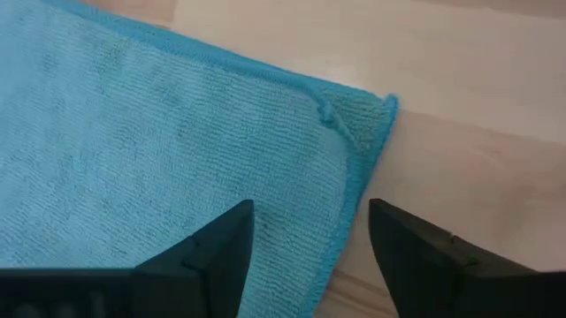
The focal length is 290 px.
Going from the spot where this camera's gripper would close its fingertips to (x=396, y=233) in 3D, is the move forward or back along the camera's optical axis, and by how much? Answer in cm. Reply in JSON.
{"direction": "back", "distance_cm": 2.5}

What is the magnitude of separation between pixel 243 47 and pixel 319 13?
35 mm

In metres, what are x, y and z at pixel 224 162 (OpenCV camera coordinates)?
(-0.026, 0.001, 0.122)

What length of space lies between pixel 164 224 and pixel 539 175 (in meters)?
0.143

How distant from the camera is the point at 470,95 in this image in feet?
0.330

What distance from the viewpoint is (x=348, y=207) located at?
0.108 metres

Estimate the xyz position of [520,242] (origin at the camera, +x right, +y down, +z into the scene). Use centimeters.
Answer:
(7.8, 2.7, 9.4)

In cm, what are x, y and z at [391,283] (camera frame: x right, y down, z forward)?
(3.3, 3.8, 8.8)

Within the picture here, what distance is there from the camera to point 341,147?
110mm

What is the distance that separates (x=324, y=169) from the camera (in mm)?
111

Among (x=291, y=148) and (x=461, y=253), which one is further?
(x=291, y=148)

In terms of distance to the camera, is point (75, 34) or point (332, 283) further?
point (75, 34)

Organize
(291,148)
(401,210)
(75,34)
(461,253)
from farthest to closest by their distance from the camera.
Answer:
(75,34)
(291,148)
(401,210)
(461,253)

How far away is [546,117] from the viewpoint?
0.095 meters

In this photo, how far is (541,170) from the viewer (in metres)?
0.094

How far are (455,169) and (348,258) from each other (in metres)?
0.050

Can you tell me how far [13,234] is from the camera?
0.149 metres

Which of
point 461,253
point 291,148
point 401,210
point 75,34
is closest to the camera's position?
point 461,253

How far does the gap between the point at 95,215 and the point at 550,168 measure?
0.185m

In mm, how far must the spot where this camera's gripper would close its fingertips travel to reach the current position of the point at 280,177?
18

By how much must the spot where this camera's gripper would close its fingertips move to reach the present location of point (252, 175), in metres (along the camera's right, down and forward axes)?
(-0.024, -0.013, 0.010)

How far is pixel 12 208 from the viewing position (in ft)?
0.493

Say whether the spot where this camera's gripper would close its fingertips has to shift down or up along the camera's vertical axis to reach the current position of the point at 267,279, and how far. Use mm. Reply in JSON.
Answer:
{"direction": "down", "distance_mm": 29}

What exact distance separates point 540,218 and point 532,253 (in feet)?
0.038

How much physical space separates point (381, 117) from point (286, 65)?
0.044 m

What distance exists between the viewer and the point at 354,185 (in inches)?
4.24
